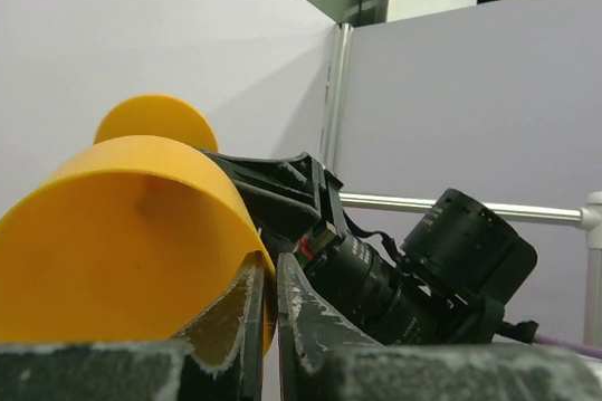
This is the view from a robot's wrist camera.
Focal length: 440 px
To grasp the bowl at (115, 240), the jaws have to slide left.
Only counting the approach direction, the bowl at (115, 240) is forward of the fingertip plane by 0.5 inches.
